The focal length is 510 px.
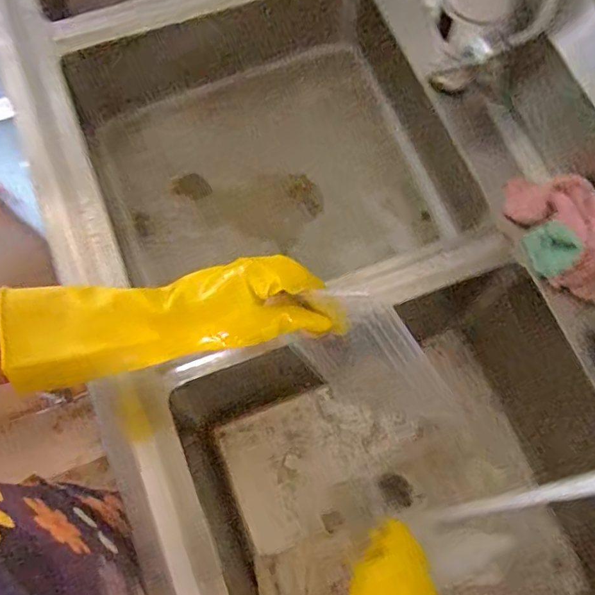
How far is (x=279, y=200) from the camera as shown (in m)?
0.778

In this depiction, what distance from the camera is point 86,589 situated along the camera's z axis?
0.328 m

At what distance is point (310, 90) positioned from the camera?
83.2 cm

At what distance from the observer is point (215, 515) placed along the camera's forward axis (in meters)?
0.703

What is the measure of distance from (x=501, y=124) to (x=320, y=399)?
1.520ft

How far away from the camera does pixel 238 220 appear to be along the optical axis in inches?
30.54

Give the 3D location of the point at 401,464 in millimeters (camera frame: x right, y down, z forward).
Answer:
(161, 259, 754)

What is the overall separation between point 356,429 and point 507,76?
52.0 cm

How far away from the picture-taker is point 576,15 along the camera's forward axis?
23.48 inches

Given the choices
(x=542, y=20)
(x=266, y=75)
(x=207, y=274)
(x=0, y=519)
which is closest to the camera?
(x=0, y=519)

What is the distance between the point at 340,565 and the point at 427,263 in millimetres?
422

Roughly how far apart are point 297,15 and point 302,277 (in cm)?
52.1

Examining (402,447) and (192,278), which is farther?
(402,447)

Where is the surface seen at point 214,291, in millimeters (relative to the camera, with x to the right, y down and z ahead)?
(-69, -3, 433)

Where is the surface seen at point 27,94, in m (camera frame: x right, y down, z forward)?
(-0.503, -0.371, 1.028)

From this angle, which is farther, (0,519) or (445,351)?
(445,351)

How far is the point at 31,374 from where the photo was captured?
1.269 feet

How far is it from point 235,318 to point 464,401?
18.19 inches

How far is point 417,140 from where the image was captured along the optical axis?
2.618 ft

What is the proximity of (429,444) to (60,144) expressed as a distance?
0.951m

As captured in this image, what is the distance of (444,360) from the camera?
2.488ft

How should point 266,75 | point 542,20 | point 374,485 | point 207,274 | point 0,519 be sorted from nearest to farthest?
point 0,519 < point 207,274 < point 542,20 < point 374,485 < point 266,75

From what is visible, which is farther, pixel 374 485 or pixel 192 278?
pixel 374 485
